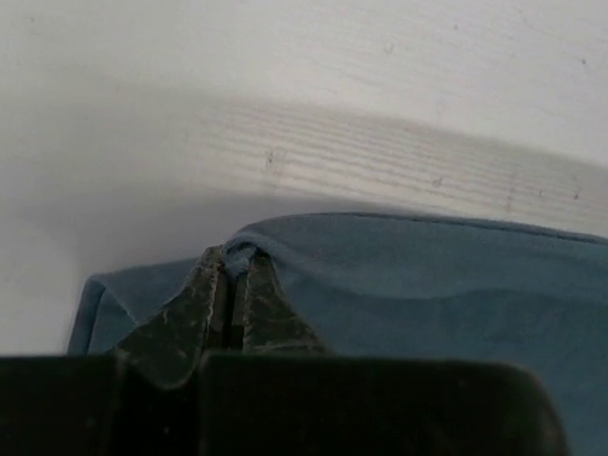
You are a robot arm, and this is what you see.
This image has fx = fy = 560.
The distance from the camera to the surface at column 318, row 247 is 21 centimetres.
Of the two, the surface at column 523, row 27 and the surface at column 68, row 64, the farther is the surface at column 523, row 27.
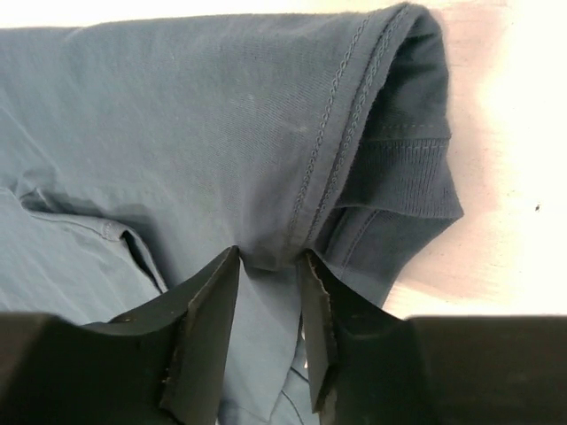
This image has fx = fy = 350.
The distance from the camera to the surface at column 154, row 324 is 7 centimetres.
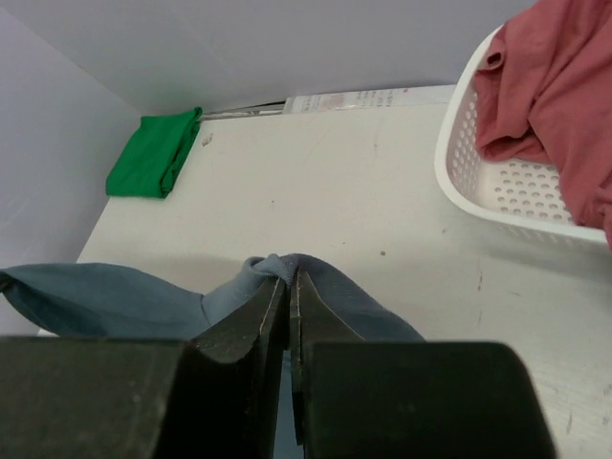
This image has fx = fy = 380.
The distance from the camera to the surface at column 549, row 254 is 35 centimetres.
